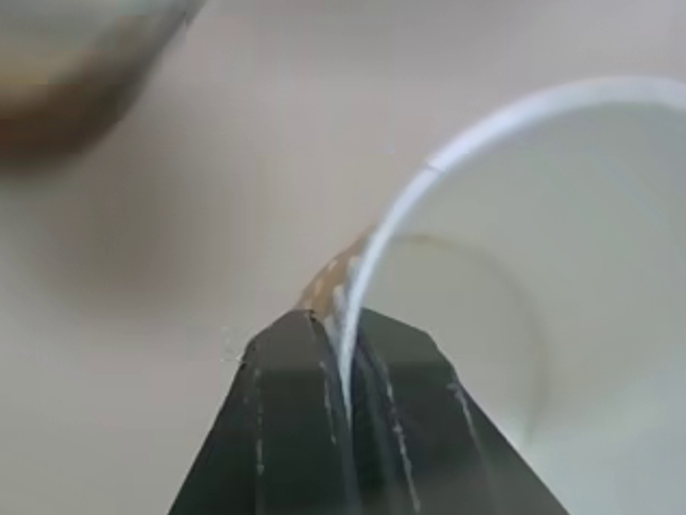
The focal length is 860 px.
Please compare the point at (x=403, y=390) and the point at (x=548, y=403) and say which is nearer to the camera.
Pretty sure it's the point at (x=403, y=390).
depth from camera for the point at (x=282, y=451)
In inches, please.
Close to 2.6 in.
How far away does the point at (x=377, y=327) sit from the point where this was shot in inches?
It's 3.2 in away.
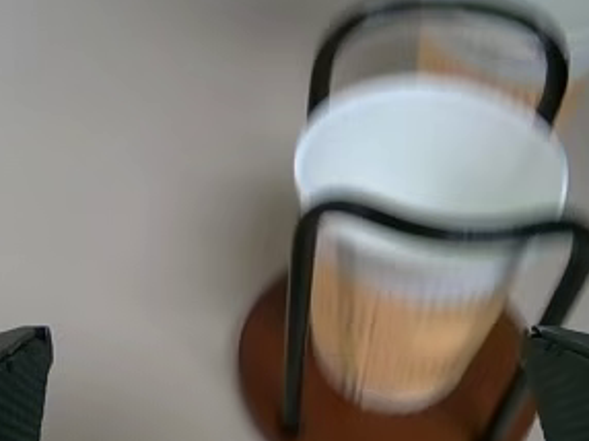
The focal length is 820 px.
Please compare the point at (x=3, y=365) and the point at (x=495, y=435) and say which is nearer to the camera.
Pretty sure it's the point at (x=3, y=365).
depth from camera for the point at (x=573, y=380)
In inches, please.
Close to 3.7 in.
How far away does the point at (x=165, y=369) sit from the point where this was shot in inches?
It's 11.4 in away.
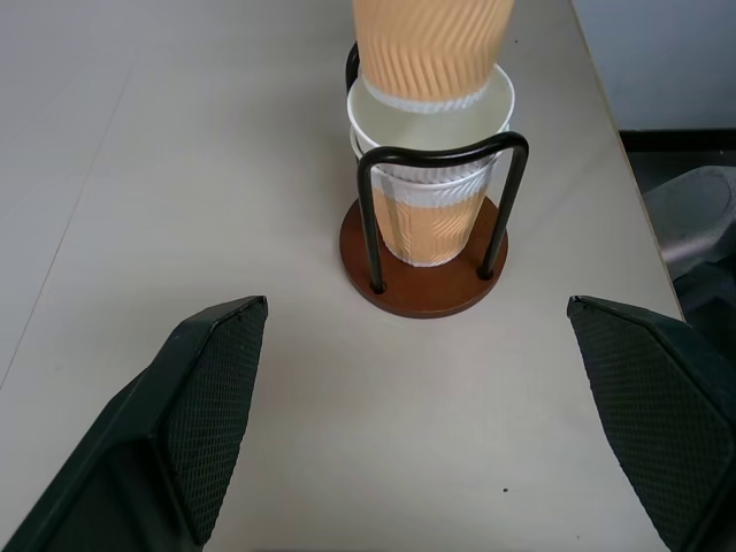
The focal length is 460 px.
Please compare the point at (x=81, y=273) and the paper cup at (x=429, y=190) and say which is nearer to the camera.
Pretty sure it's the paper cup at (x=429, y=190).
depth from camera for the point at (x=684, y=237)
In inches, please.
Close to 16.8 in.
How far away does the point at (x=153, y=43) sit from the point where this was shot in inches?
It's 15.9 in away.
